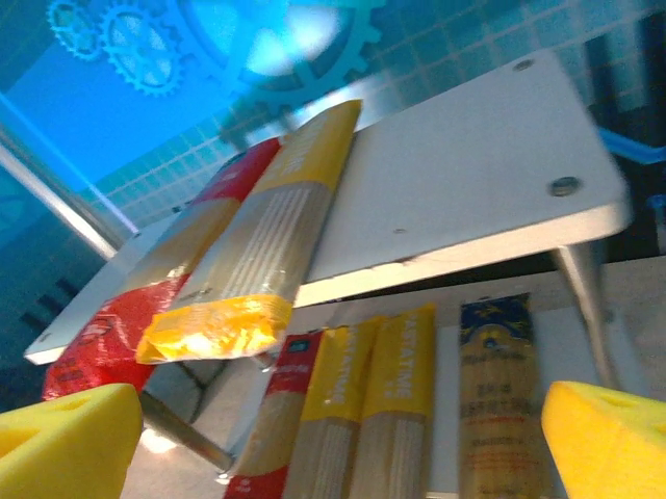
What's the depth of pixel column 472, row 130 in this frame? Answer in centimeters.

Roughly 25 centimeters

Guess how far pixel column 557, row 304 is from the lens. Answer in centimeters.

Roughly 46 centimeters

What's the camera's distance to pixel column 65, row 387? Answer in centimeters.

Roughly 24 centimeters

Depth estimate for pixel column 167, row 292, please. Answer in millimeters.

Roughly 266 millimeters

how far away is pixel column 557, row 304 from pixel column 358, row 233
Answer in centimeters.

Roughly 34 centimeters

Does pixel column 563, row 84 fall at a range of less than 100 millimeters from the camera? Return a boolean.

False

